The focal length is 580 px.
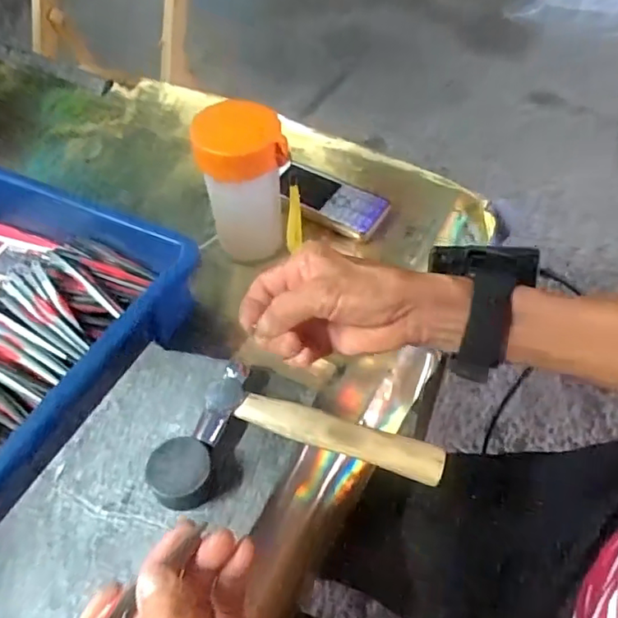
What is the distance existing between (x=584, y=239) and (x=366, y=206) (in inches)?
34.57

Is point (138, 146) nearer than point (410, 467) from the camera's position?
No

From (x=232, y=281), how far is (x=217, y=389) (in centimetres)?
18.1

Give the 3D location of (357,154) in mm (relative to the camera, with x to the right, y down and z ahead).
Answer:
(52, -164, 615)

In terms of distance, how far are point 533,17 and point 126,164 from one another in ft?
5.620

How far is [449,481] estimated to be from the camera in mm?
470

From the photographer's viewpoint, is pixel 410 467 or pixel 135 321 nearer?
pixel 410 467

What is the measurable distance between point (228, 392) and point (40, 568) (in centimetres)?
14.1

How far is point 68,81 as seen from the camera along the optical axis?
0.702 m

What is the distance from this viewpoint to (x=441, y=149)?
143.5 centimetres

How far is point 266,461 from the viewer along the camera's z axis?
1.165 feet

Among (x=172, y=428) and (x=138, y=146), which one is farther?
(x=138, y=146)

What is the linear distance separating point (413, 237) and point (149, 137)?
0.326 meters

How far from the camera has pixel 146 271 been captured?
0.487 metres

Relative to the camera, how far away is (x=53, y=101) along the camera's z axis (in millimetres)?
695

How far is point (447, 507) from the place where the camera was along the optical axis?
46.6 cm

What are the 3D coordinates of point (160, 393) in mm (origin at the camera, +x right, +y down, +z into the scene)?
(-100, 57, 389)

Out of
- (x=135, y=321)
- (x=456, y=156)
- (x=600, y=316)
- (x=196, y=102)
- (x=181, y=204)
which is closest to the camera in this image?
(x=600, y=316)

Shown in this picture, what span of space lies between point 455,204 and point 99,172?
1.202ft

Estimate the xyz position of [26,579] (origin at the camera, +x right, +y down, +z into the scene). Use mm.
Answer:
(-155, 148, 317)

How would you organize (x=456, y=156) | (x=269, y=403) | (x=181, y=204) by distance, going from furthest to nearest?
(x=456, y=156) > (x=181, y=204) > (x=269, y=403)

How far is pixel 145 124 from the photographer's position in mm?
666

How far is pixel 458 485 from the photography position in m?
0.467
